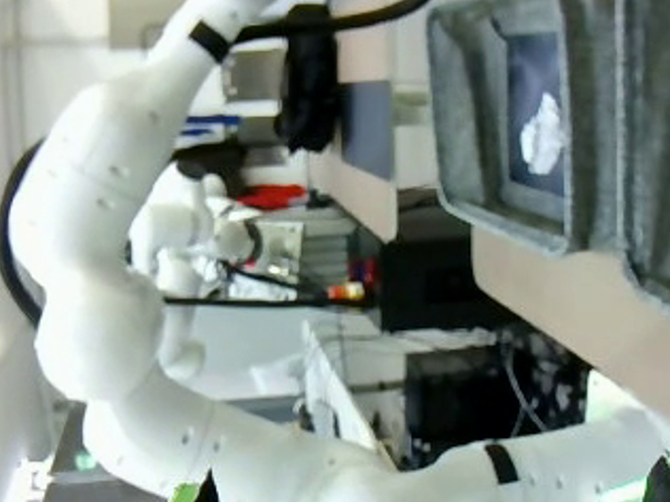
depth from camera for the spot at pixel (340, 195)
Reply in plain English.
Its depth is about 2.3 m.

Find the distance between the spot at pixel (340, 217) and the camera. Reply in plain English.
I'd estimate 2.4 m.

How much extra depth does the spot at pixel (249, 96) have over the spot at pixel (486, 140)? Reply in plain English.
Around 5.3 m deeper.

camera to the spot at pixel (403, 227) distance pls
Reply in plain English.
The spot at pixel (403, 227) sits about 1.9 m away.

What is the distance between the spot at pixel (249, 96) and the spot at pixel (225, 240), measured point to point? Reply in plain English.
That's roughly 4.4 m.

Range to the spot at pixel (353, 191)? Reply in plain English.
Close to 2.2 m.

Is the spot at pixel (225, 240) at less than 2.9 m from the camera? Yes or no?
Yes.

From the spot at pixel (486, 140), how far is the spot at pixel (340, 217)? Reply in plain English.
Around 1.6 m, point to point.

